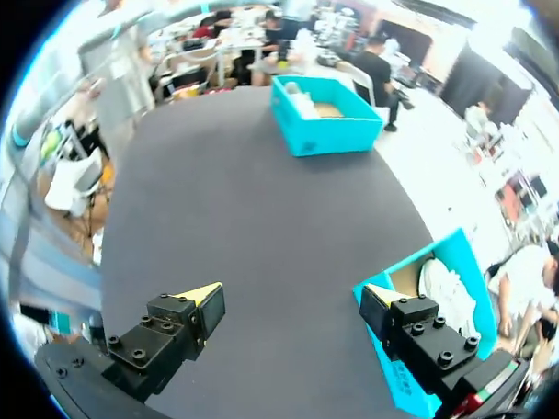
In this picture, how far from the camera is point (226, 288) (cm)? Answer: 37 centimetres from the camera.
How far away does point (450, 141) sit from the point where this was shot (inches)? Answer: Its depth is about 95 inches.
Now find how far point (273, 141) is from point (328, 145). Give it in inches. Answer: It comes to 7 inches.
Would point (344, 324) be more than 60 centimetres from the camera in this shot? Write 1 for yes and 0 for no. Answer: 0
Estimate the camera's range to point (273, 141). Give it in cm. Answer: Depth: 62 centimetres.
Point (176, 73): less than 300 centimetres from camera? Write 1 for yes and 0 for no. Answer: 1
